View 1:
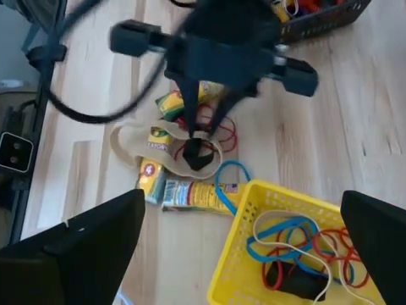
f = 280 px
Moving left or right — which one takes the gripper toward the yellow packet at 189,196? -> left
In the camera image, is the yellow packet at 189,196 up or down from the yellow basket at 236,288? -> up
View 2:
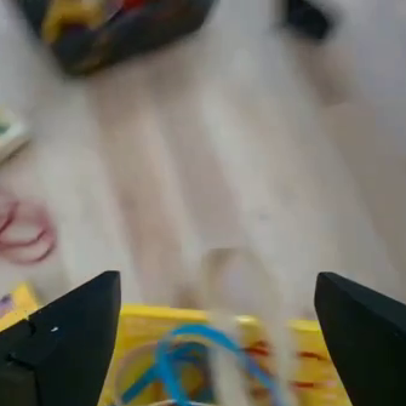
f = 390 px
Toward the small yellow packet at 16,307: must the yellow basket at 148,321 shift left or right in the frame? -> left
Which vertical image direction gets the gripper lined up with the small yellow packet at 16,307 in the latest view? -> down
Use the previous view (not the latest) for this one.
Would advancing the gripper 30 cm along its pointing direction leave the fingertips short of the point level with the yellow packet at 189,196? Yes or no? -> no
